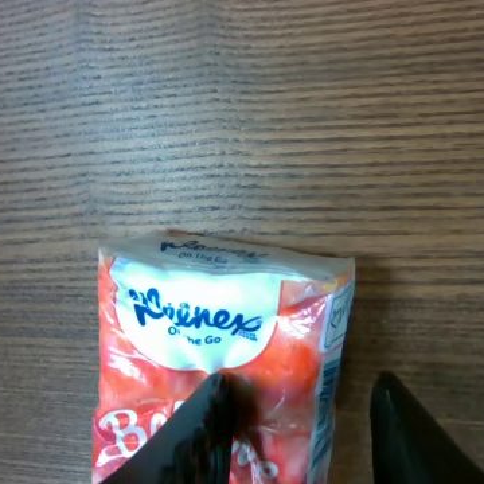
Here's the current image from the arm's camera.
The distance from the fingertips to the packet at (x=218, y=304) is 27 mm.
